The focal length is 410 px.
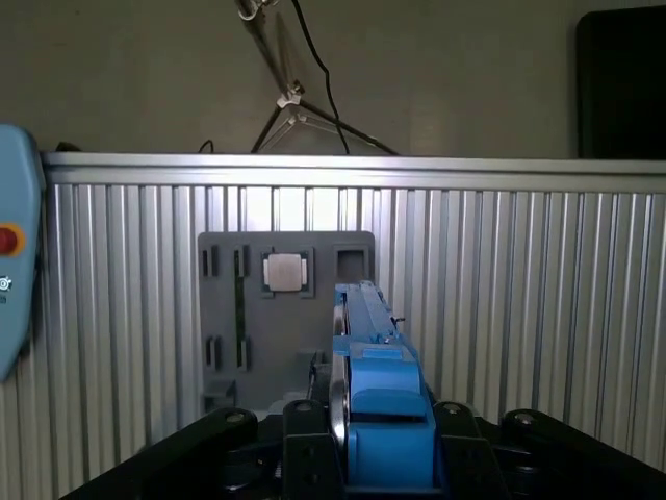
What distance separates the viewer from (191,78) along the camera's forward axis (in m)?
1.234

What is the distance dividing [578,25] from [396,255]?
1152 millimetres

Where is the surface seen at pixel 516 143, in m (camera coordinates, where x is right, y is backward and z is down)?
(0.553, -1.229, -0.338)

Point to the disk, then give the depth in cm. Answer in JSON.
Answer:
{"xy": [364, 318], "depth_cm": 17.0}

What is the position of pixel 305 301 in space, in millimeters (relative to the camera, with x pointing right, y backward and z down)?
(-31, -478, 53)

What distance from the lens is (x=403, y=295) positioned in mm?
486

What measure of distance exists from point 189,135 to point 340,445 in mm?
1285

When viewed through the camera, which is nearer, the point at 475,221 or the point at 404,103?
the point at 475,221

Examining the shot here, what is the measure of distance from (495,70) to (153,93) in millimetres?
1034

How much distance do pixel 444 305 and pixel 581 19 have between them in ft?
3.838

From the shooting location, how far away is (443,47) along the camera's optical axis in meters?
1.220

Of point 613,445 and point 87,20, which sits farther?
point 87,20

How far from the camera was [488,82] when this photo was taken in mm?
1226

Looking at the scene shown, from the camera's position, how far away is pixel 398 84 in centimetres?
122.6

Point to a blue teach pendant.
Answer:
[11, 261]

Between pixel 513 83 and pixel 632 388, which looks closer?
pixel 632 388

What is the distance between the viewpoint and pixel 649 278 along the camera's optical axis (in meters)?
0.485

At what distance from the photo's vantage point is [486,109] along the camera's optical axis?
122.8 centimetres

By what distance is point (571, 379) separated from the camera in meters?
0.493
